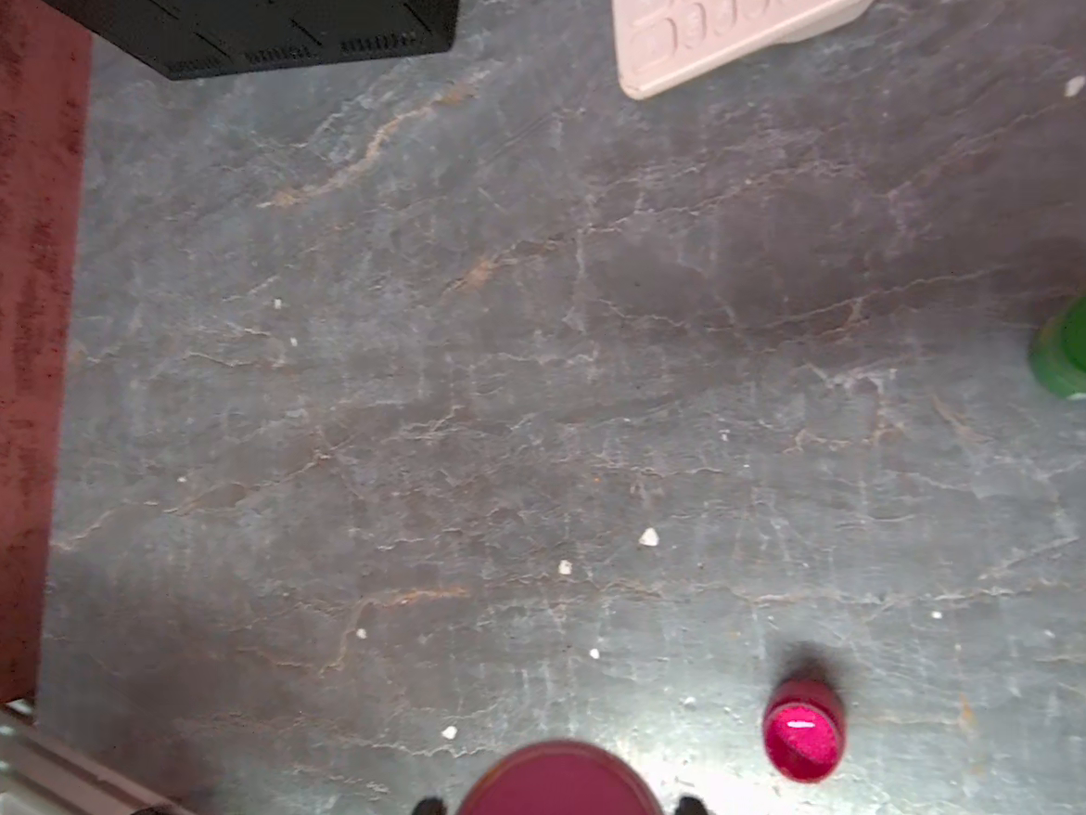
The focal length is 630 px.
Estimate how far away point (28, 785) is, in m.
0.53
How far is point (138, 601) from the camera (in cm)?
47.1
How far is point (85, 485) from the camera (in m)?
0.50
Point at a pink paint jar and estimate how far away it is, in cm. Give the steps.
Location: (807, 719)
Edges: (763, 729), (845, 729)
Apparent size = 845 − 763 = 82 px
Actual size ≈ 3.1 cm
Depth = focal length × actual size / apparent size = 630 × 3.1 / 82 = 23.8 cm
